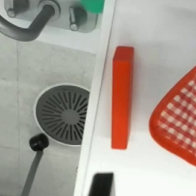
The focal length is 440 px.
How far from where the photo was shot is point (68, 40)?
32.05 inches

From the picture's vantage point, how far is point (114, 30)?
0.385 m

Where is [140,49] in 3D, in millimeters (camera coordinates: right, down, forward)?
(38, -42, 389)

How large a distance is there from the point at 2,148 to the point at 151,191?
3.914 ft

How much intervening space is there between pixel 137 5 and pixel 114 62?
0.050 m

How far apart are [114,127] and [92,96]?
39mm

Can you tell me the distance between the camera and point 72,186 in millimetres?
1577

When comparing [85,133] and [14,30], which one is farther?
[14,30]

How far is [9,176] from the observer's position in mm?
1647

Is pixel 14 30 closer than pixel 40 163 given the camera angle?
Yes

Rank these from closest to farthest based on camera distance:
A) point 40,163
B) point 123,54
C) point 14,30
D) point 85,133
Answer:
point 123,54
point 85,133
point 14,30
point 40,163

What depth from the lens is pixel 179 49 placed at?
1.257ft

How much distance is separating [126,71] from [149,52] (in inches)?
1.32

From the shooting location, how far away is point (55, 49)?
1339 millimetres

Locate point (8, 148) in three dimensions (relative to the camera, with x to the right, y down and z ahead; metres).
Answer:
(-0.308, 0.178, 1.580)

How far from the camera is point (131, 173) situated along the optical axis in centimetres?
45.4

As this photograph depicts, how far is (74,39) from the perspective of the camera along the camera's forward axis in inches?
31.87

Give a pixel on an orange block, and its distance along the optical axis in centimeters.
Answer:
(122, 98), 38.0 centimeters
